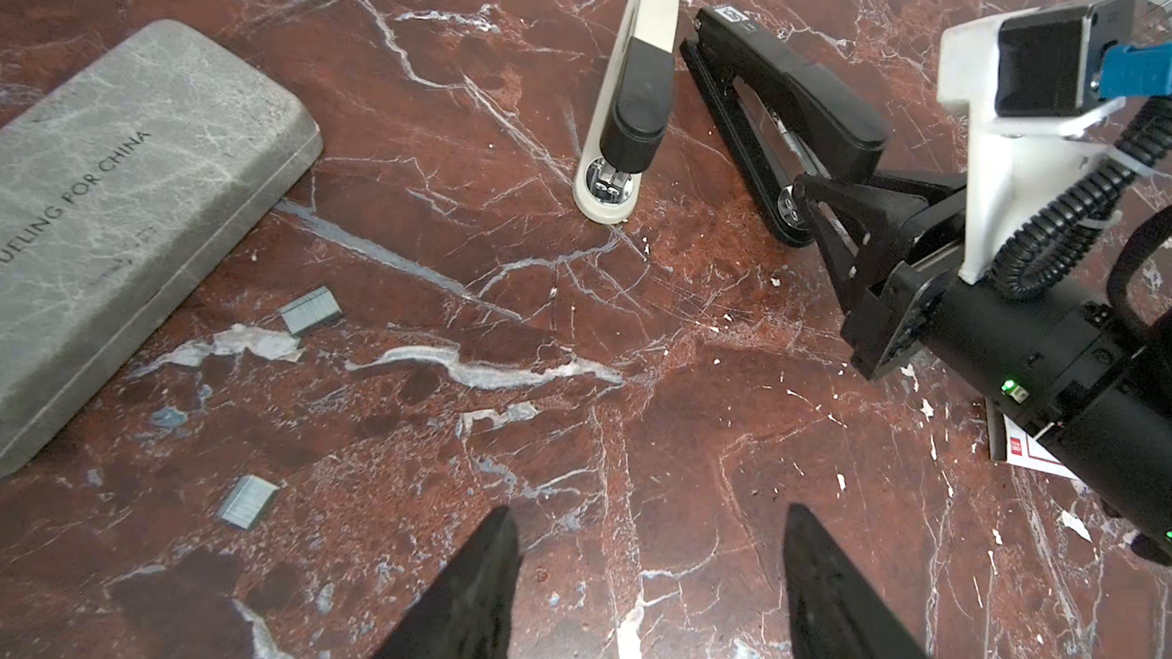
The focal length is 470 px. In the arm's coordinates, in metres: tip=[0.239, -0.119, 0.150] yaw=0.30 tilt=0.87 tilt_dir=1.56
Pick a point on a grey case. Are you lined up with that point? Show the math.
Grey case: pixel (108, 224)
Spot straight below the gripper: (540, 488)
Error right in the picture ≈ -0.164 m
Error up in the picture ≈ 0.088 m
Picture right, in the arm's axes = (cos(yaw), sin(yaw)) = (cos(0.30), sin(0.30)) = (0.955, 0.296)
Picture up, in the arm's axes = (-sin(yaw), cos(yaw)) = (-0.296, 0.955)
Move = error right · picture right + error up · picture up = -0.164 · (0.955, 0.296) + 0.088 · (-0.296, 0.955) = (-0.183, 0.035) m
Target = tip + move = (0.239, -0.119) + (-0.183, 0.035) = (0.056, -0.084) m
Length of the move = √((-0.183)² + 0.035²) = 0.186 m
Lined up (within 0.02 m)? 0.186 ≥ 0.02, so no
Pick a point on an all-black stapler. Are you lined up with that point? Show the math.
All-black stapler: pixel (780, 85)
Spot straight below the gripper: (540, 488)
Error right in the picture ≈ 0.106 m
Error up in the picture ≈ 0.189 m
Picture right, in the arm's axes = (cos(yaw), sin(yaw)) = (cos(0.30), sin(0.30)) = (0.955, 0.296)
Picture up, in the arm's axes = (-sin(yaw), cos(yaw)) = (-0.296, 0.955)
Move = error right · picture right + error up · picture up = 0.106 · (0.955, 0.296) + 0.189 · (-0.296, 0.955) = (0.045, 0.212) m
Target = tip + move = (0.239, -0.119) + (0.045, 0.212) = (0.284, 0.093) m
Length of the move = √(0.045² + 0.212²) = 0.217 m
Lined up (within 0.02 m)? 0.217 ≥ 0.02, so no
